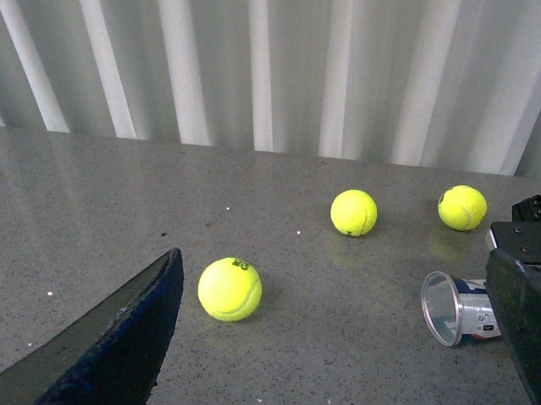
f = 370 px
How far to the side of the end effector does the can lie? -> 15.1 cm to the right.
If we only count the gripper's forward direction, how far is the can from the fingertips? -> 18.5 cm.
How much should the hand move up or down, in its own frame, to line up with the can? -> 21.7 cm down.
